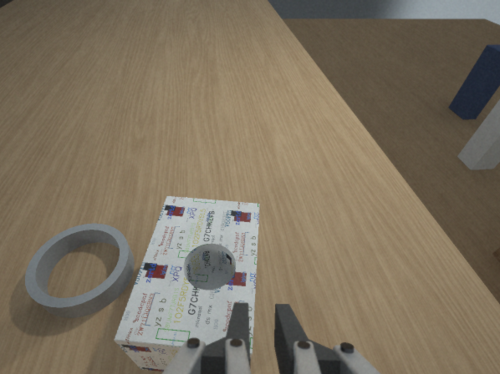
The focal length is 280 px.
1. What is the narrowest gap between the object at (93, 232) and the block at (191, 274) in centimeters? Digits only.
4
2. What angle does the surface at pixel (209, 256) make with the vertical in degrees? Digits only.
0
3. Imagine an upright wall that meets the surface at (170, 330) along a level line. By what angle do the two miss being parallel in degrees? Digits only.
90
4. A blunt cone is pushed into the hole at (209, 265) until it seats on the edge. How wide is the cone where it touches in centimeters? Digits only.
4
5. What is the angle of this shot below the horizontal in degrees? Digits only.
44
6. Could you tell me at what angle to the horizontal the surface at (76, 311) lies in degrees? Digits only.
90
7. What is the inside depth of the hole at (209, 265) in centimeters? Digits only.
4
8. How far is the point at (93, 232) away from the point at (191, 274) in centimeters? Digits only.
13
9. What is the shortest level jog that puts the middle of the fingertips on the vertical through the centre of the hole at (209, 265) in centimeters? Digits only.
7
